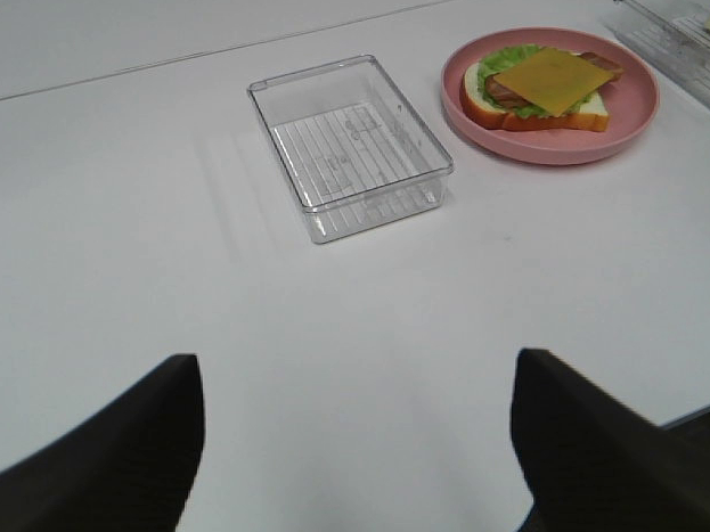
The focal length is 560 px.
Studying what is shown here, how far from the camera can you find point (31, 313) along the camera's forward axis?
441 millimetres

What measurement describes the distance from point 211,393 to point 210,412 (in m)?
0.014

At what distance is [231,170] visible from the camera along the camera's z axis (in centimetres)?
54.0

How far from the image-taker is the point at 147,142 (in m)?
0.569

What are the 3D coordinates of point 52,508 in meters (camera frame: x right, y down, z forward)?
(-0.035, 0.028, 0.067)

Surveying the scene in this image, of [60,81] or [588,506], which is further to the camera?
[60,81]

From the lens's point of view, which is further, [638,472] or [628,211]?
[628,211]

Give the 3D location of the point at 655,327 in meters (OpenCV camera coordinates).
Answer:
(0.217, 0.044, 0.412)

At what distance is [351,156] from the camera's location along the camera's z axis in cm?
54.5

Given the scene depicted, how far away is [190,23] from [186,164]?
0.282 metres

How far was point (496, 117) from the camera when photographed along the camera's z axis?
0.544 m

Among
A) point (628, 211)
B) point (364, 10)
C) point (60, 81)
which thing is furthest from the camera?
point (364, 10)

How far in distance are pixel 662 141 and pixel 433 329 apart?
1.031 feet

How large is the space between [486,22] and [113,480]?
0.728 m

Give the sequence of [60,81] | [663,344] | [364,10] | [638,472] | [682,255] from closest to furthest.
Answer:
[638,472] → [663,344] → [682,255] → [60,81] → [364,10]

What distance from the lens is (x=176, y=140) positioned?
57.0 centimetres

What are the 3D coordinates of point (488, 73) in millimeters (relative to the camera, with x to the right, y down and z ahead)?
(137, -197, 571)

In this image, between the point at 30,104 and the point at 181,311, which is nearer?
the point at 181,311

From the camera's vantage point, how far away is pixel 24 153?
1.858 ft

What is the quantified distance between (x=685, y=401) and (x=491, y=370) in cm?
12.4

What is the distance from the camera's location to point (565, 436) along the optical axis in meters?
0.097

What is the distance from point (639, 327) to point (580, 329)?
42 mm

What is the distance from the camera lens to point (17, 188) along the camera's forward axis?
1.750 ft
